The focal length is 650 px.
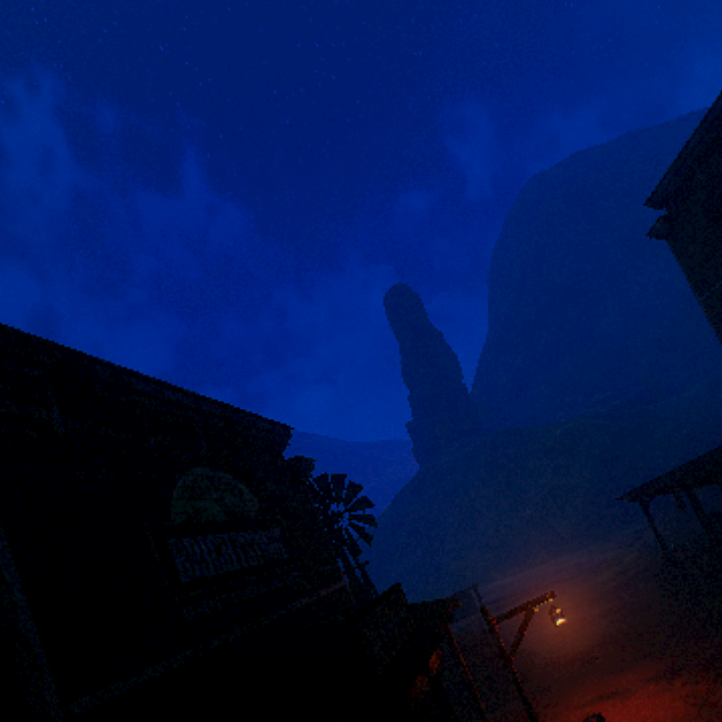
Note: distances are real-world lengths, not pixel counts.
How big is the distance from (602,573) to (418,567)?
3888cm

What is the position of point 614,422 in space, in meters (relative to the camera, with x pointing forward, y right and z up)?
(59.44, 23.98, -5.98)

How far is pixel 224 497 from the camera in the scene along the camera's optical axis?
1091cm

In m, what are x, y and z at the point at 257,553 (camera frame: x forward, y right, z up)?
(10.99, -1.79, -3.39)

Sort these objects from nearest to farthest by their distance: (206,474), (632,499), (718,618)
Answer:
(206,474)
(718,618)
(632,499)

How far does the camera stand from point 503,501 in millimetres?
59566

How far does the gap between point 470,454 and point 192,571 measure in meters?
67.6

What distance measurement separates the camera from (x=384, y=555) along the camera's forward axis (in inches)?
3020

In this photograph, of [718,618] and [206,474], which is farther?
[718,618]

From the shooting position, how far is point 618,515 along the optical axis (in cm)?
4983

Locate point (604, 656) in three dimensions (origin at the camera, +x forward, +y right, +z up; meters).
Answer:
(17.64, 7.18, -8.72)

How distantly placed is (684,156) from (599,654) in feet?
50.5

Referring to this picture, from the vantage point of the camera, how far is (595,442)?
5677cm

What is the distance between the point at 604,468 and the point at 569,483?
313cm

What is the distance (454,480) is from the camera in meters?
73.2

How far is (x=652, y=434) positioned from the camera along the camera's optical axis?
56.4 metres

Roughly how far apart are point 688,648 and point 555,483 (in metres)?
41.8

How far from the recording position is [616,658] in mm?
16946

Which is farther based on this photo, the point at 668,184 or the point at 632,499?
the point at 632,499

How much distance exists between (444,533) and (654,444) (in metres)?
24.8

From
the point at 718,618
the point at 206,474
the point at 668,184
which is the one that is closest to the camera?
the point at 206,474

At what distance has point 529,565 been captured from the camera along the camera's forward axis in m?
49.7
